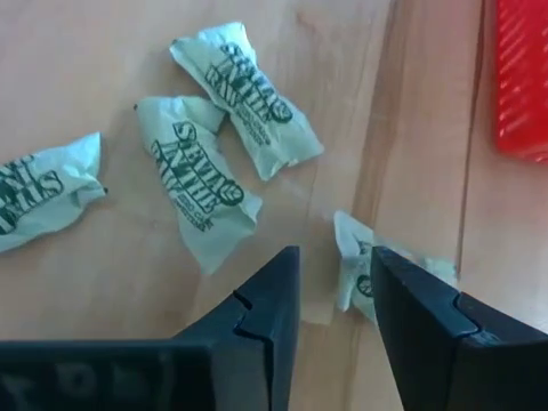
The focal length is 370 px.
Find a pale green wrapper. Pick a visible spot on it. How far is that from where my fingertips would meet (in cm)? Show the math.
Where the fingertips would meet: pixel (344, 266), depth ~ 10.9 cm
Pale green wrapper: pixel (42, 186), depth ~ 9.8 cm
Ahead = object depth - fingertip depth = 9.8 - 10.9 = -1.1 cm
Right of the fingertips ~ -8.1 cm
Down from the fingertips ~ -2.3 cm
Distance = sqrt(ahead**2 + right**2 + down**2) = sqrt((-1.1)**2 + (-8.1)**2 + (-2.3)**2) = 8.5 cm
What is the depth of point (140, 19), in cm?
12.4
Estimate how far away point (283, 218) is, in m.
0.123
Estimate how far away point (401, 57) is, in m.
0.150
